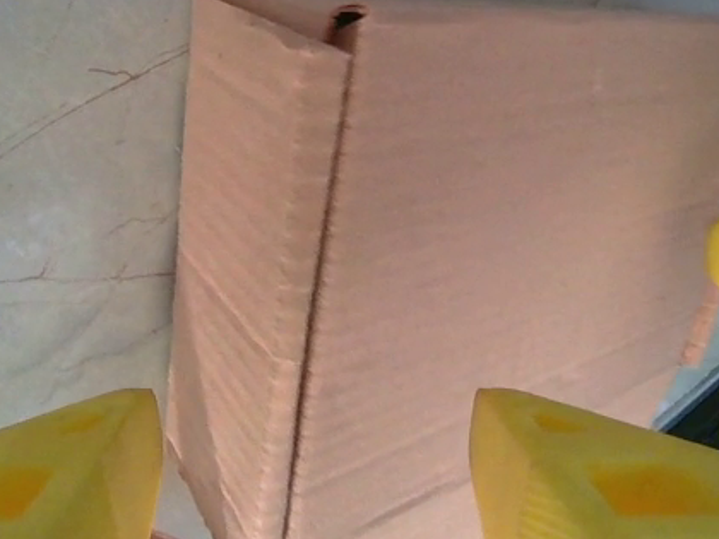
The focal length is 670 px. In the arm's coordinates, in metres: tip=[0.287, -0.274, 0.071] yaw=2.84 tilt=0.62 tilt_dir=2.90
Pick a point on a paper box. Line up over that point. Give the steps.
Paper box: pixel (447, 199)
Where the gripper would land: (216, 323)
Error right in the picture ~ 0.040 m
Error up in the picture ~ 0.017 m
Picture right, in the arm's axes = (cos(yaw), sin(yaw)) = (cos(2.84), sin(2.84)) = (-0.955, 0.297)
Picture up, in the arm's axes = (-sin(yaw), cos(yaw)) = (-0.297, -0.955)
Move = error right * picture right + error up * picture up = 0.040 * (-0.955, 0.297) + 0.017 * (-0.297, -0.955) = (-0.043, -0.004) m
Goal = tip + move = (0.287, -0.274) + (-0.043, -0.004) = (0.244, -0.278) m
Distance to move = sqrt((-0.043)**2 + (-0.004)**2) = 0.043 m
Lined up before moving (within 0.02 m)? 0.043 >= 0.02, so no
